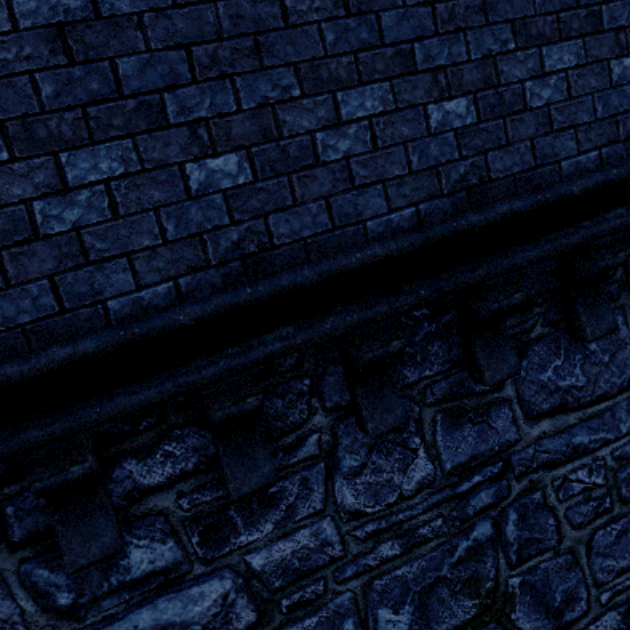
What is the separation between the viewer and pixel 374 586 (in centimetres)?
411

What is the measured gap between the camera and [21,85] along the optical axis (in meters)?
2.14

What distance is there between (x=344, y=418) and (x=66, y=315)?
207cm

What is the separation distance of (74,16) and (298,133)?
1239 mm

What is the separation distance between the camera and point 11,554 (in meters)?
3.00

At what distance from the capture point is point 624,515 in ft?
16.8

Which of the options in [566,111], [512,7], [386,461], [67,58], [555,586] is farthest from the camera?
[555,586]

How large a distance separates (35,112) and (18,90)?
0.12m

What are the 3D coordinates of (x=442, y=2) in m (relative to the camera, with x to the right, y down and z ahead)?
(0.75, -1.86, 2.93)

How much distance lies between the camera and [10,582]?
9.92 feet

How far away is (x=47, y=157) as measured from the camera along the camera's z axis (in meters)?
2.24

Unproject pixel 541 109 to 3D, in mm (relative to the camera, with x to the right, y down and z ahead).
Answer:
(1455, -1351, 3353)

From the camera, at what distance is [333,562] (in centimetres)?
393

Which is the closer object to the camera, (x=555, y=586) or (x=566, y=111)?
(x=566, y=111)

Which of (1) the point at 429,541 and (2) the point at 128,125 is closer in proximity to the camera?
(2) the point at 128,125

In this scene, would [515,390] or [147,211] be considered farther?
[515,390]

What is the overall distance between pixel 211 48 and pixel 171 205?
32.7 inches

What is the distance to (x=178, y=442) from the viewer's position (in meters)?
3.28

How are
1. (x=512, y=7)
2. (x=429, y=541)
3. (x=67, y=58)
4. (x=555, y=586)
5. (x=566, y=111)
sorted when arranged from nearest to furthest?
1. (x=67, y=58)
2. (x=512, y=7)
3. (x=566, y=111)
4. (x=429, y=541)
5. (x=555, y=586)

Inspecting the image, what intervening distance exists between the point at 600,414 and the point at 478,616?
195 cm

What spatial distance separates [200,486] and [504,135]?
298 cm

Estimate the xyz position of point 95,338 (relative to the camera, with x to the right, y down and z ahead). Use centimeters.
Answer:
(-109, 11, 244)

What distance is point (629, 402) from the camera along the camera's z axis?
16.1 ft
